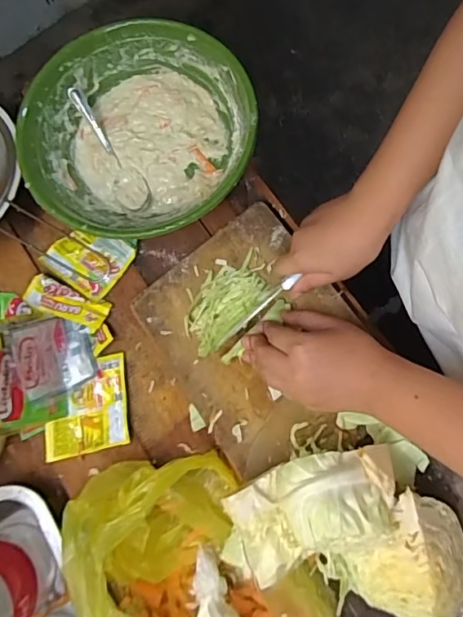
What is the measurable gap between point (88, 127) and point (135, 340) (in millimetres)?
245

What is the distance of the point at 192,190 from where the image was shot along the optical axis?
21.22 inches

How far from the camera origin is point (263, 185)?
1.755ft

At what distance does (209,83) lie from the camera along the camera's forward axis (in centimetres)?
52.0

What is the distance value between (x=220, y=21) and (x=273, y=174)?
2.037ft

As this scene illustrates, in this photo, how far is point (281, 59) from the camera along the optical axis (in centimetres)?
127.5

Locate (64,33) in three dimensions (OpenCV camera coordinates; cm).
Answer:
(-52.6, -85.6, 138.3)

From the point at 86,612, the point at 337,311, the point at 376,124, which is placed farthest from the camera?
the point at 376,124

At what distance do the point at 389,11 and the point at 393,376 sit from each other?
1343 millimetres

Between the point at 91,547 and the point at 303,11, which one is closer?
the point at 91,547

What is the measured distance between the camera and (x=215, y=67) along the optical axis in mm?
491

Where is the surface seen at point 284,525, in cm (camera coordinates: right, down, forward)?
(4.9, 16.7, 46.5)

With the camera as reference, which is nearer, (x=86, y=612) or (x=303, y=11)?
(x=86, y=612)

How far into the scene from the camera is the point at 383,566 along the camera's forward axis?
452 mm

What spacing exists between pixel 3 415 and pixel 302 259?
0.293m

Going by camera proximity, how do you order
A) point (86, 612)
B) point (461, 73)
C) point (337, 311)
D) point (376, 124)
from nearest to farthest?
point (461, 73) → point (86, 612) → point (337, 311) → point (376, 124)

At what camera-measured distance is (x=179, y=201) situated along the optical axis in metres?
0.541

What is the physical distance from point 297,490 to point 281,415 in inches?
2.70

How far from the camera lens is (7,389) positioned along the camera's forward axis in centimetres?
49.2

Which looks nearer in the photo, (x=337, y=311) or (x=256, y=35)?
(x=337, y=311)

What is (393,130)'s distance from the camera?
379mm

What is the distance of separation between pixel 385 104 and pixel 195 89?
2.956 feet

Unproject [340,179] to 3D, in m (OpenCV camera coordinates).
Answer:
(0.295, -0.349, 1.229)
